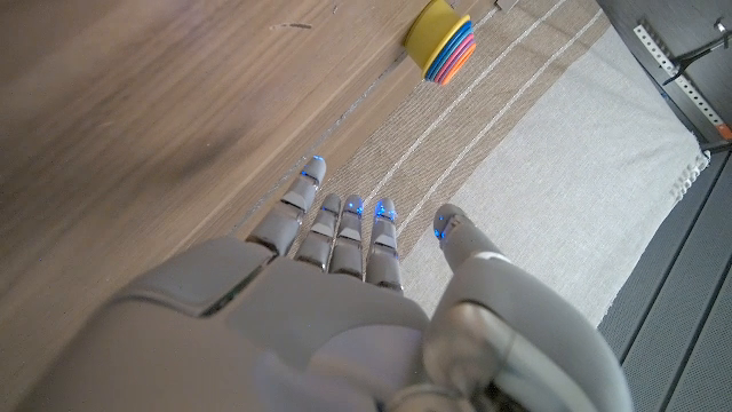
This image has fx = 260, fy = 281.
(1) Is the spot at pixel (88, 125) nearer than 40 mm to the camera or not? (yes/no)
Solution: No
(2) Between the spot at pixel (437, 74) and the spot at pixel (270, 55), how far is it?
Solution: ~254 mm
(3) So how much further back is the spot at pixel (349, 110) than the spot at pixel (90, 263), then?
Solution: ~198 mm
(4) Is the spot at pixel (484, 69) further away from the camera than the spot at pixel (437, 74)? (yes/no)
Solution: Yes
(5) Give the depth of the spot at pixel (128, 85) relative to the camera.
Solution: ~107 mm
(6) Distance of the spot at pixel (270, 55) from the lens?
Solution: ~160 mm
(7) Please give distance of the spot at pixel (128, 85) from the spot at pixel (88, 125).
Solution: ~22 mm
